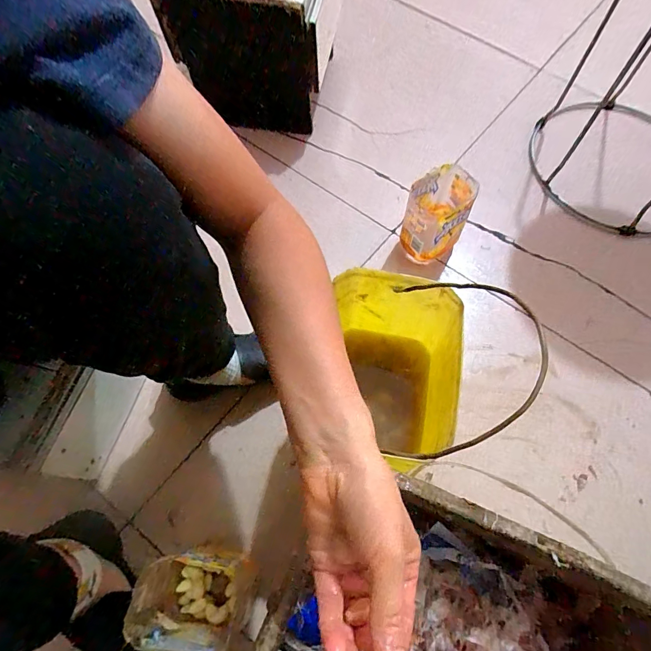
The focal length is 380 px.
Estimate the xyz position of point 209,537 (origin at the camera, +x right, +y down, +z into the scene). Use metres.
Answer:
(-0.147, 0.273, 0.488)

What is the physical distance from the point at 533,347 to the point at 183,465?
557 mm

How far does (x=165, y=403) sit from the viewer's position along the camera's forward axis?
580 mm

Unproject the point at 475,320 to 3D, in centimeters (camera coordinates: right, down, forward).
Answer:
(25.3, -0.8, 62.6)

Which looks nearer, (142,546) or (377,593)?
(377,593)

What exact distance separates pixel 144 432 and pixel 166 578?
200 millimetres

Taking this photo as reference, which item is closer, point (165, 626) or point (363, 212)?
point (165, 626)

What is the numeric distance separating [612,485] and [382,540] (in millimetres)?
501

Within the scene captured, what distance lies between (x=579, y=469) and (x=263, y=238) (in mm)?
543

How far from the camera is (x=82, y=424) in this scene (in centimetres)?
47.1

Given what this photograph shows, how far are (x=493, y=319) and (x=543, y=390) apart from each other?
0.451 feet

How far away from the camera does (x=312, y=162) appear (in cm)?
77.7

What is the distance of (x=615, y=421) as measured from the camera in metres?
0.544

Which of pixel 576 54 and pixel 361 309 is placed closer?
pixel 361 309

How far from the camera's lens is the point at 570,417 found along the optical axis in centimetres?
55.2

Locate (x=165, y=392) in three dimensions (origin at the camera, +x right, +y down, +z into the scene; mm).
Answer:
(-234, 102, 584)

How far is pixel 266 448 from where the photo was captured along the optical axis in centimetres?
54.2

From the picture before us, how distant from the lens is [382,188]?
75.1 centimetres

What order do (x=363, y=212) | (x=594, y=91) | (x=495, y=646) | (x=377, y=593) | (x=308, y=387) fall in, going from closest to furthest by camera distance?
1. (x=377, y=593)
2. (x=308, y=387)
3. (x=495, y=646)
4. (x=363, y=212)
5. (x=594, y=91)

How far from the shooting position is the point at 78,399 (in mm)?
452

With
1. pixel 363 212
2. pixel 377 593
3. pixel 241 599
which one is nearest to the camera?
pixel 377 593

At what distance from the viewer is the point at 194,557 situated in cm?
46.9

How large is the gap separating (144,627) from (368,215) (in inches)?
26.32
